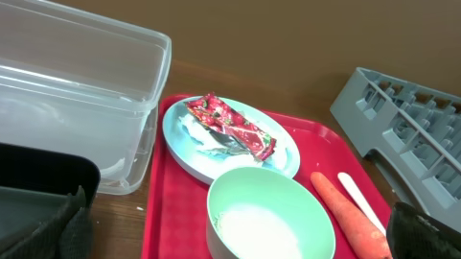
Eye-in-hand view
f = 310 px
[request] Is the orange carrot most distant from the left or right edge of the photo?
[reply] Left
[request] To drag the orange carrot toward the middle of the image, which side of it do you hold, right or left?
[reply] Left
